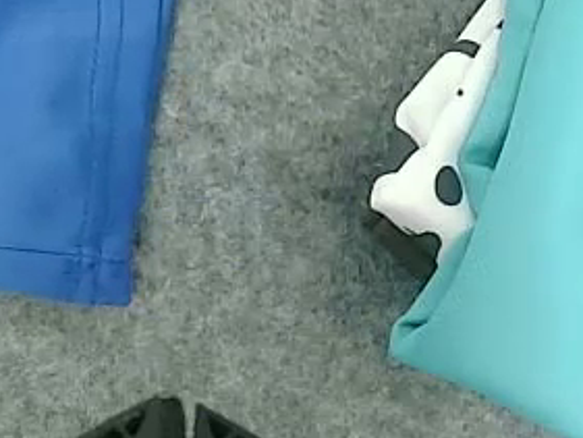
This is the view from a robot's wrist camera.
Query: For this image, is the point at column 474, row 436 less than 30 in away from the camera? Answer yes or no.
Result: yes
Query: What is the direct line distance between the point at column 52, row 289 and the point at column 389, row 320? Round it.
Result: approximately 4 in
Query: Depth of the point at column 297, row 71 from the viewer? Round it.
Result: approximately 11 in
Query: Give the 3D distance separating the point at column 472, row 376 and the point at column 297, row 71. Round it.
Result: approximately 4 in
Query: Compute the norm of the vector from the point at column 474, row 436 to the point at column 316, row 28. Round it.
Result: approximately 5 in
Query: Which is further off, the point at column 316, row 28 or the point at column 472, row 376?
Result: the point at column 316, row 28
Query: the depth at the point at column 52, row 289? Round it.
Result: approximately 9 in
